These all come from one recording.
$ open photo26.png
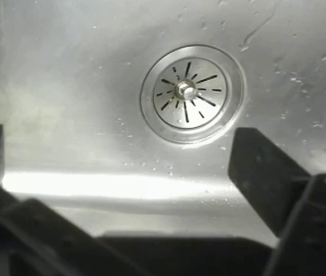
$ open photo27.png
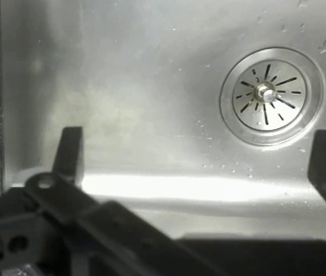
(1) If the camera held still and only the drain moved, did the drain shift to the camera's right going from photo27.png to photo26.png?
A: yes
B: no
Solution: B
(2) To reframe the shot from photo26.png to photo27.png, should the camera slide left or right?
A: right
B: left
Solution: B
